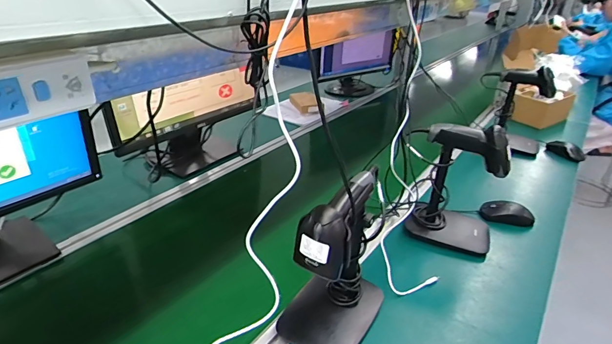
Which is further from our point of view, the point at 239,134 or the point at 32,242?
the point at 239,134

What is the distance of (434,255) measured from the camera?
75.5 cm

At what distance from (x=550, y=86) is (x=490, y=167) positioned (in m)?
0.577

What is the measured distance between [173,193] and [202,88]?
0.302m

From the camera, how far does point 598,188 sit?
230.1cm

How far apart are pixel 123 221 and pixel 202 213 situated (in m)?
0.243

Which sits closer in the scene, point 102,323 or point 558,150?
point 102,323

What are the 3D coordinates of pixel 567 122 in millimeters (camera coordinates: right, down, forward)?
(964, -184, 1413)

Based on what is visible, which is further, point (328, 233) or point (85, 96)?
point (328, 233)

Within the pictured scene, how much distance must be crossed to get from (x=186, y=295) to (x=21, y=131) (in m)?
0.591

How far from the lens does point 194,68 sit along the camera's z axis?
528 mm

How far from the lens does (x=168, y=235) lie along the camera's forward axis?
103.1cm

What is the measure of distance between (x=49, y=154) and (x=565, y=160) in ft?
4.234

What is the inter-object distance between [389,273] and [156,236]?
0.639m

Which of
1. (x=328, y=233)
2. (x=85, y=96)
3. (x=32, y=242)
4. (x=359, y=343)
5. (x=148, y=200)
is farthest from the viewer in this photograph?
(x=148, y=200)

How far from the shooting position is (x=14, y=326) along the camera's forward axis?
81.7 cm

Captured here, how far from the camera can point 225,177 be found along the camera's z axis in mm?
1055

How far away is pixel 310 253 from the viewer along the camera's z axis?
473mm

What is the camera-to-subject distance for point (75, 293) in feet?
2.979

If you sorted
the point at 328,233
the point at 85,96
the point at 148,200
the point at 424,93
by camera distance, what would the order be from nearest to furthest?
the point at 85,96
the point at 328,233
the point at 148,200
the point at 424,93

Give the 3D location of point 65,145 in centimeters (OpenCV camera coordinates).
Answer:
(-45.8, -5.1, 73.1)

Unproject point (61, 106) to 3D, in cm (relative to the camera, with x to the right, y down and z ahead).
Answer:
(-23.7, -6.4, 37.2)

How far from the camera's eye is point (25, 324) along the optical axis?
32.76 inches
